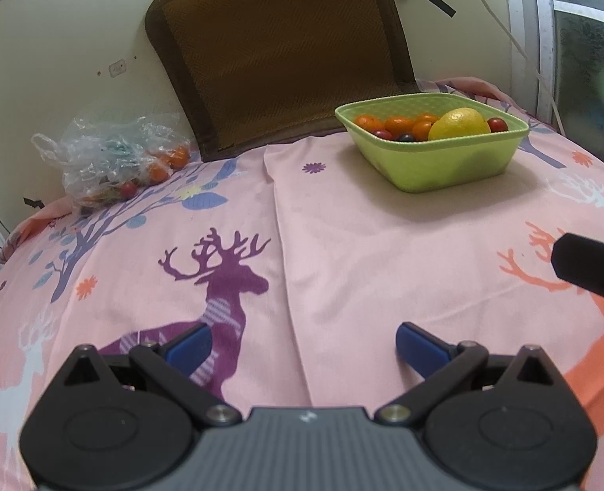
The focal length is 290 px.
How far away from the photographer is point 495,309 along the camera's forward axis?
0.469 ft

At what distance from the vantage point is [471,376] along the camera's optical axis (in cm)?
7.0

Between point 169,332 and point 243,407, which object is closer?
point 243,407

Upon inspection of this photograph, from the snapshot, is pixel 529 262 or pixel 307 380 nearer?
pixel 307 380

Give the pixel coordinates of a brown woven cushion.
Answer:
(277, 61)

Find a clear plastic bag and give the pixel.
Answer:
(111, 159)

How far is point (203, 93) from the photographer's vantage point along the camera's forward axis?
0.41m

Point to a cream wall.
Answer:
(64, 45)

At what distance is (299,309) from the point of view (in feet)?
0.55

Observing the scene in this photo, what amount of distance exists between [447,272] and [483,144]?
0.387ft

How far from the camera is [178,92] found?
0.41m

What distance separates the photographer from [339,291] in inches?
6.91

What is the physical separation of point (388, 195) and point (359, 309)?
0.12m

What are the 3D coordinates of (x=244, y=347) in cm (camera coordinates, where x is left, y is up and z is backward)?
(3.4, -5.9, -16.1)

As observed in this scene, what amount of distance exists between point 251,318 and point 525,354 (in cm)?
14.8

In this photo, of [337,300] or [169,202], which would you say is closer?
[337,300]

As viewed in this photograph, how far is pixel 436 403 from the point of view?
59 millimetres

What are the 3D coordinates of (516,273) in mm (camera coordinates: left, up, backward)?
(-141, -17, -155)

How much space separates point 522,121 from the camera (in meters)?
0.21

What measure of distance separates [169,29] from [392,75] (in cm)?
37.0

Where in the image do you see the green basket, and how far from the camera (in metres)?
[439, 163], 0.211 metres
